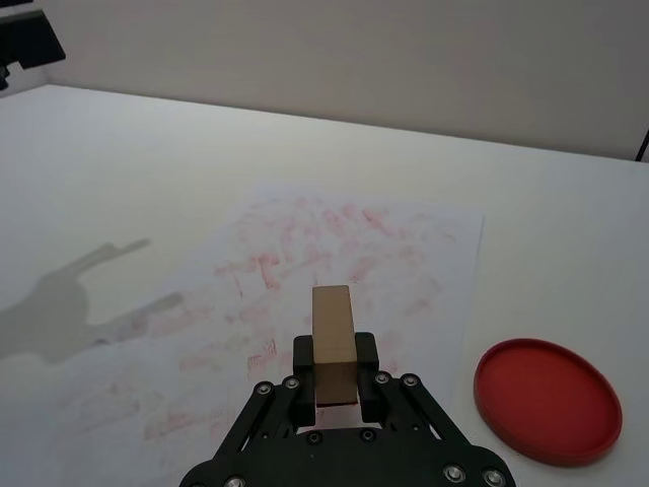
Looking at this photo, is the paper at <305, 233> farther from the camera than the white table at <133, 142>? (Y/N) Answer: N
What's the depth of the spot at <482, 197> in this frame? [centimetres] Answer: 35.1 cm
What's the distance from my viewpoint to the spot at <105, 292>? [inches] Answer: 11.1 in
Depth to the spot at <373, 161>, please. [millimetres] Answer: 418 mm
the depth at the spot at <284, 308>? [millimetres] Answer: 260 mm
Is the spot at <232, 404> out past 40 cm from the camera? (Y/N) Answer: N
